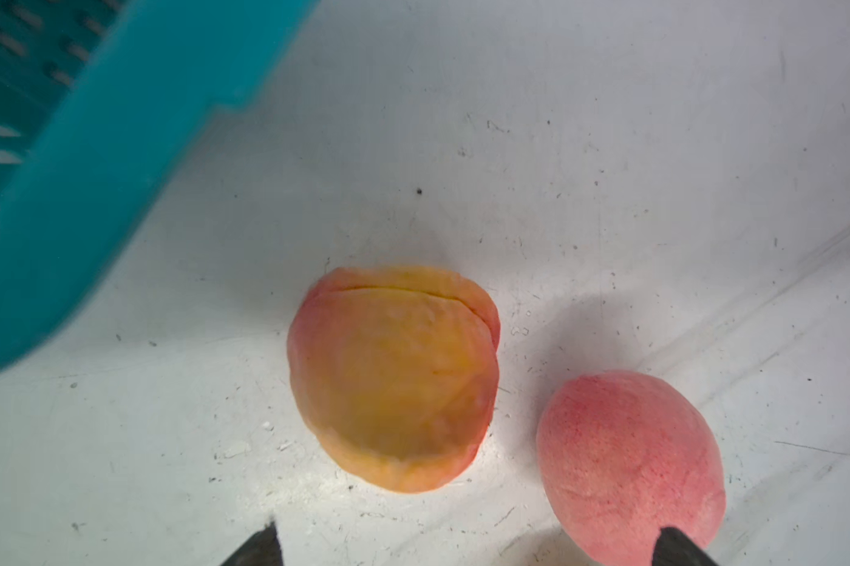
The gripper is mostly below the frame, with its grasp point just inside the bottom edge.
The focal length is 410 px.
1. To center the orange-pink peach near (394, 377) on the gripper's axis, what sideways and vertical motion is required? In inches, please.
Shift 0.7 inches to the left and 0.9 inches up.
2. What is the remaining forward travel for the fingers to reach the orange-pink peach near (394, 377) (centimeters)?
Approx. 3.0 centimeters.
